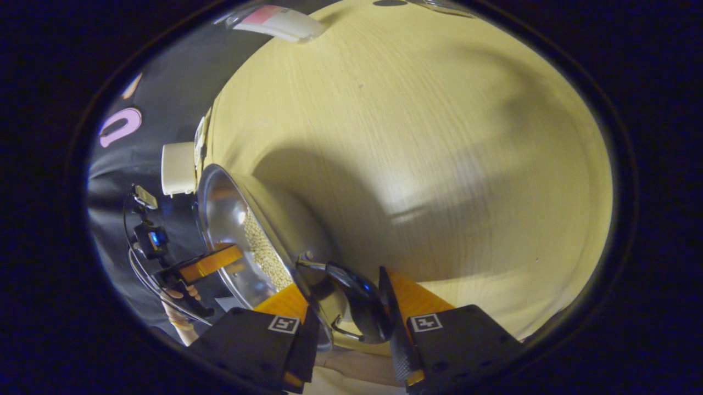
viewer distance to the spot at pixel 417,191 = 123 millimetres
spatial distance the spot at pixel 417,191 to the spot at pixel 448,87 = 99 millimetres
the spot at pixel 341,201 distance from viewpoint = 158 millimetres
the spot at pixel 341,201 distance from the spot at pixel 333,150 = 53 millimetres
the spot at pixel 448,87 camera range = 92 millimetres
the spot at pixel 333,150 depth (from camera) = 153 millimetres
